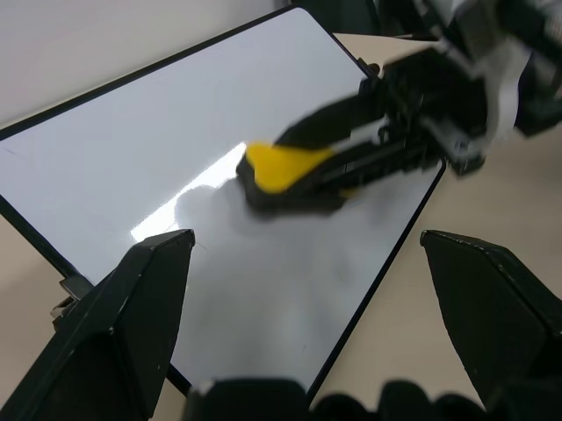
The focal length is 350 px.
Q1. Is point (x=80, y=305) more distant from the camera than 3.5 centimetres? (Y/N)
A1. Y

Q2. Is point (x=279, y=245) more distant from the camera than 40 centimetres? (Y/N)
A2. N

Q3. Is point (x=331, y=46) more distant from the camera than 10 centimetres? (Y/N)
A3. Y

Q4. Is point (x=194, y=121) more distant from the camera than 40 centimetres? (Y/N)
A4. N

